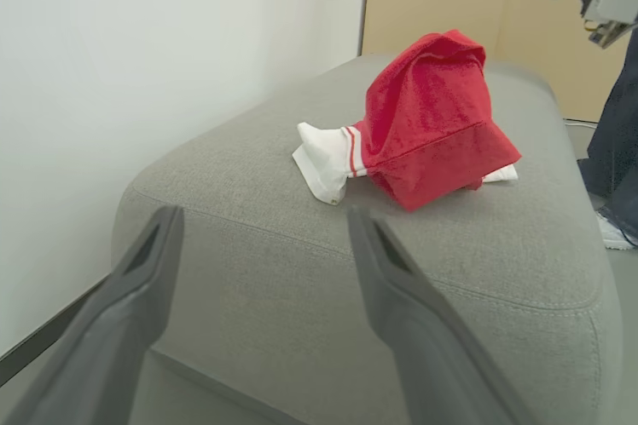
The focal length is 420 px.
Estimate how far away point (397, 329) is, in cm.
8.0
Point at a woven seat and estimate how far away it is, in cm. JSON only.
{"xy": [495, 247], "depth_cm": 36.4}
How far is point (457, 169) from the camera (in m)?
0.37
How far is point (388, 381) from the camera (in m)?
0.37
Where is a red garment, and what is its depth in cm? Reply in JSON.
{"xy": [429, 120], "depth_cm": 36.2}
